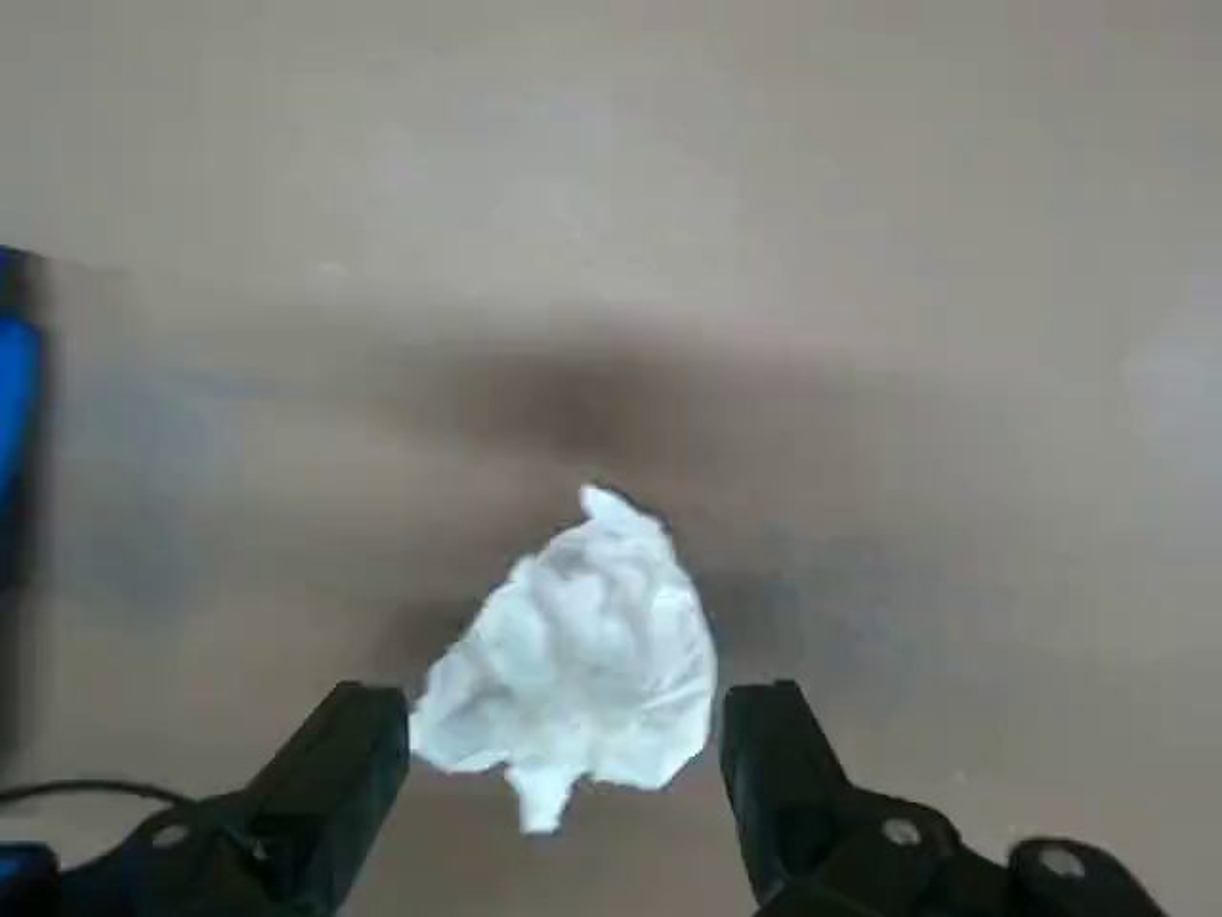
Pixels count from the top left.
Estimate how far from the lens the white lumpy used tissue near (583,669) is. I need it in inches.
8.0 inches
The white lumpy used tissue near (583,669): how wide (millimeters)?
72 millimeters
